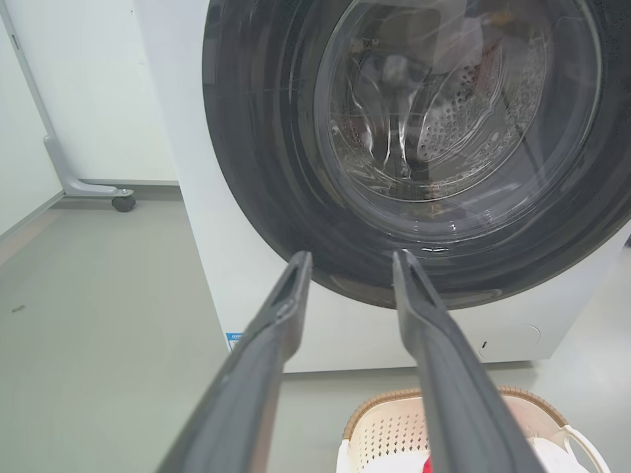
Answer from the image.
Determine the additional camera distance of point (126, 198) over point (412, 85).
Options: 0.47 meters | 0.32 meters | 0.69 meters | 0.22 meters
Answer: 0.69 meters
Compute the depth of the basket at (381, 421) in camera coordinates.
Options: 0.43 meters | 0.11 meters | 0.84 meters | 0.22 meters
Answer: 0.43 meters
Give the depth of point (277, 64) relative to the camera.
Options: 0.13 meters | 0.27 meters
Answer: 0.27 meters
camera to point (577, 121) distance pls
Options: 0.07 meters | 0.15 meters | 0.31 meters | 0.04 meters
Answer: 0.31 meters
Would you say point (66, 104) sits under 0.4 meters away from the camera?
Options: Yes | No
Answer: No
Please verify whether the lens is less than 0.4 meters from point (36, 17).
Options: Yes | No
Answer: No
What's the camera depth reading for point (484, 306)?
Options: 0.46 meters | 0.80 meters
Answer: 0.46 meters
